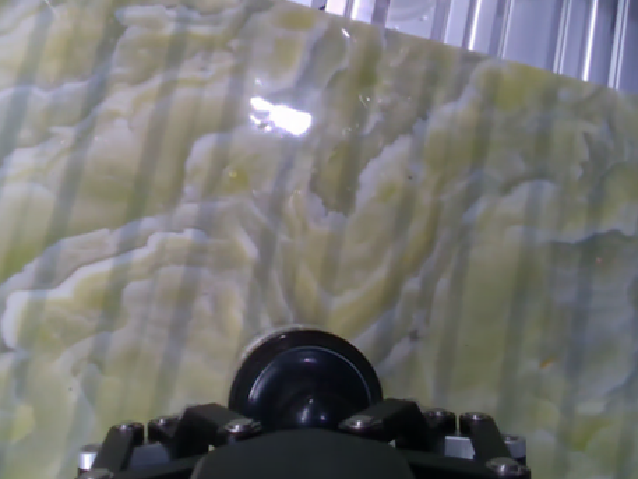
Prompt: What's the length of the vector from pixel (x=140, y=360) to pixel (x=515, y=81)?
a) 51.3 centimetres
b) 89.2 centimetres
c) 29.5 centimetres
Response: c) 29.5 centimetres

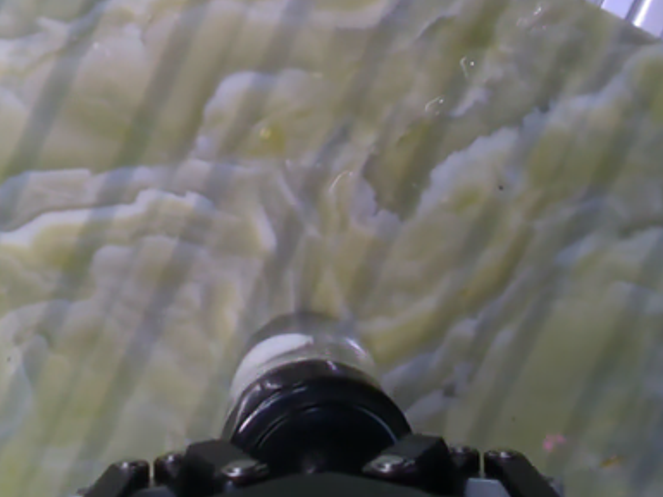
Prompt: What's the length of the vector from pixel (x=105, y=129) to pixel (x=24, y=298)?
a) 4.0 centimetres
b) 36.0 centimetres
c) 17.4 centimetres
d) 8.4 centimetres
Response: d) 8.4 centimetres

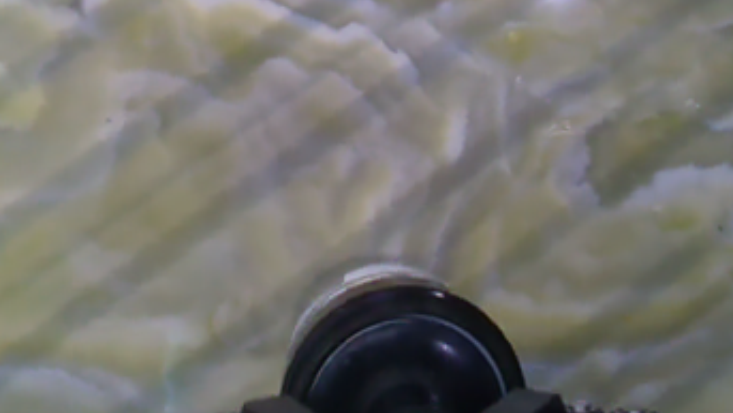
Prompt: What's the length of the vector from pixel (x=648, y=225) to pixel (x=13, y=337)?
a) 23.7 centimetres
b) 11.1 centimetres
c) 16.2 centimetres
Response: a) 23.7 centimetres

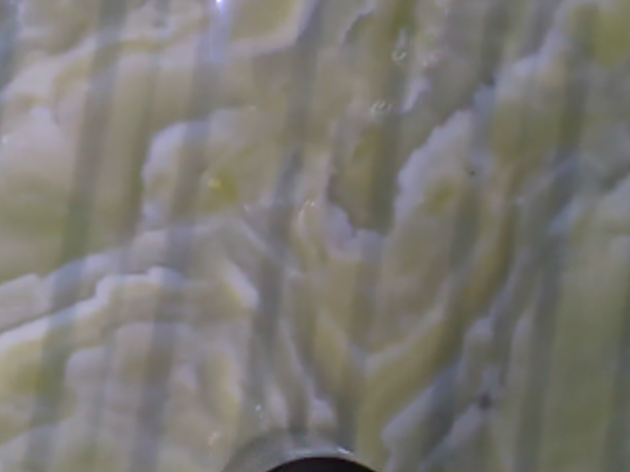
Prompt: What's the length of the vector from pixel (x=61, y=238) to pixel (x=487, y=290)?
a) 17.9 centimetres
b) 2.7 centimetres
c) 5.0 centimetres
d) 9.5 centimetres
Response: a) 17.9 centimetres

